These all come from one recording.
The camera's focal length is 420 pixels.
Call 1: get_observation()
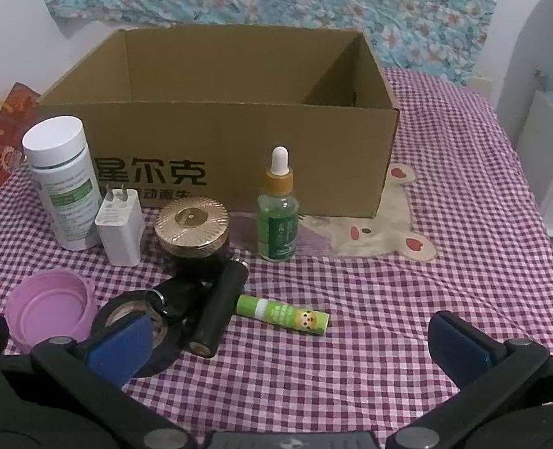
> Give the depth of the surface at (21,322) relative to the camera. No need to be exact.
I'd estimate 27 cm.
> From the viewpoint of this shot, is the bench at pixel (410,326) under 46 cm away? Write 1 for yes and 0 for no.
1
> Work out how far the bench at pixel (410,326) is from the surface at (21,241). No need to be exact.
Approximately 33 cm.
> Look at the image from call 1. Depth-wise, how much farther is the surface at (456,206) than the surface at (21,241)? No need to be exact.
By about 5 cm.
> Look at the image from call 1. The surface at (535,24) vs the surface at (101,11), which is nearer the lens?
The surface at (535,24), it seems.
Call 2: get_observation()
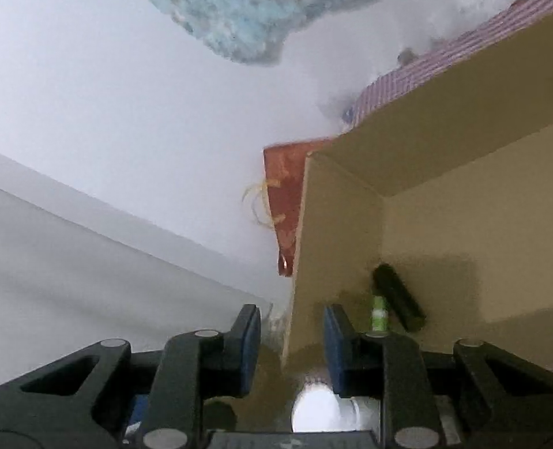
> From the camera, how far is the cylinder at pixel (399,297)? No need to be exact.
Approximately 37 cm.
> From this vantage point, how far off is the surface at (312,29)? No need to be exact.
Estimated at 101 cm.
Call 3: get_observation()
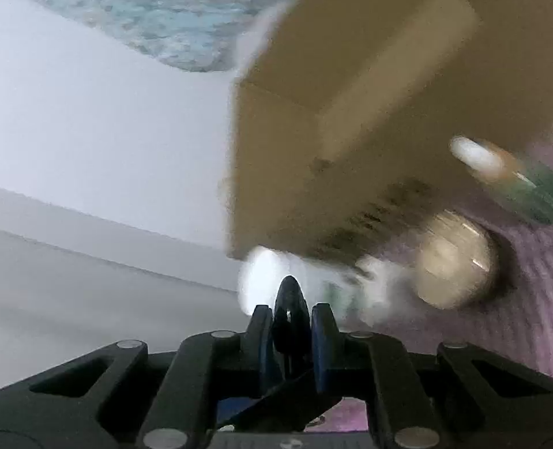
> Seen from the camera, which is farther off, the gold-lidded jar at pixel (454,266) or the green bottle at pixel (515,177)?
It would be the gold-lidded jar.
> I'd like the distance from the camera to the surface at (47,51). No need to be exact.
Looks like 92 cm.
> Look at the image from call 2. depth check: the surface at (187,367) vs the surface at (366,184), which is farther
Probably the surface at (366,184).
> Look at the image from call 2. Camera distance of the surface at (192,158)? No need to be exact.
Roughly 94 cm from the viewpoint.
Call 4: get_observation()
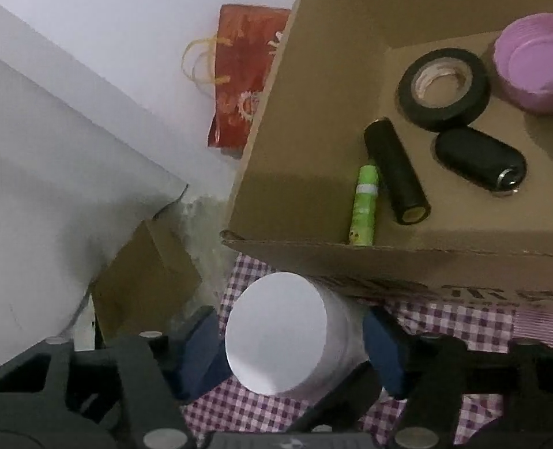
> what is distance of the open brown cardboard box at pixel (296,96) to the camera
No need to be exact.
Estimated at 23 cm.
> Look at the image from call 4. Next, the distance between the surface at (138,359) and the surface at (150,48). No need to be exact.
The distance is about 77 cm.
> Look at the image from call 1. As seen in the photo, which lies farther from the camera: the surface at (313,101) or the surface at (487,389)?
It's the surface at (313,101).
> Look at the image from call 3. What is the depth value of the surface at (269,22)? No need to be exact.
Estimated at 106 cm.
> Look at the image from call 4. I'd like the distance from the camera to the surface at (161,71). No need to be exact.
Looks like 76 cm.
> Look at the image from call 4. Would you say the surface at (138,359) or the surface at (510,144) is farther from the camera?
That's the surface at (510,144).
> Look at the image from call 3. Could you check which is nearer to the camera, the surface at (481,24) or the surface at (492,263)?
I'd say the surface at (481,24).
